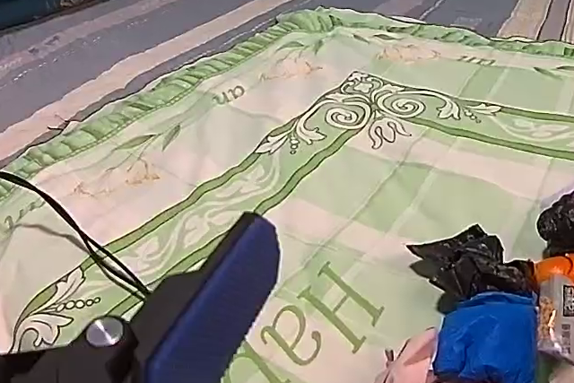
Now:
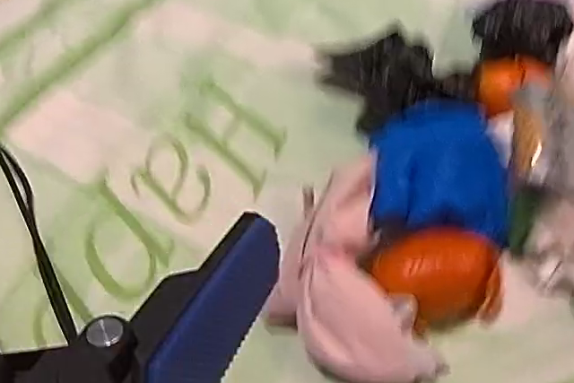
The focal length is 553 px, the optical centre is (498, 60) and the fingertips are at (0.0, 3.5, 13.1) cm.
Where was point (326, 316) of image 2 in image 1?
out of view
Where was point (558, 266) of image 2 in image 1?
out of view
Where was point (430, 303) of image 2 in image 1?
out of view
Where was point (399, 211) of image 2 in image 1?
[453, 368]
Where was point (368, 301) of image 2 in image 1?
out of view
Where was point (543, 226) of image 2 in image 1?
out of view
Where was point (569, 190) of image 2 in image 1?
[573, 362]
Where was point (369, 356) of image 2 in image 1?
out of view
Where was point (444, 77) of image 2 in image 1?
[509, 268]
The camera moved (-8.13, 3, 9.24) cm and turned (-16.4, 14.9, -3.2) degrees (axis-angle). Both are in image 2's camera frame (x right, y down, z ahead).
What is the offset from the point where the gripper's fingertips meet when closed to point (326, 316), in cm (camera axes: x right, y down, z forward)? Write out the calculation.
In image 1: out of view, so can't triangulate
Depth ≈ 21.3 cm
Right of the camera ≈ -7.5 cm
Down from the camera ≈ 11.1 cm
From the fingertips = (right, down, depth) - fingertips = (-7.5, 11.1, 21.3) - (0.0, 3.5, 13.1) = (-7.5, 7.6, 8.2) cm
Between the fingers? no
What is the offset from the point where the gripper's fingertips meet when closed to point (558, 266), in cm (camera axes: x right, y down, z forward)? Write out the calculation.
In image 1: out of view, so can't triangulate
Depth ≈ 27.5 cm
Right of the camera ≈ 3.1 cm
Down from the camera ≈ 10.8 cm
From the fingertips = (right, down, depth) - fingertips = (3.1, 10.8, 27.5) - (0.0, 3.5, 13.1) = (3.1, 7.3, 14.4) cm
Between the fingers? no
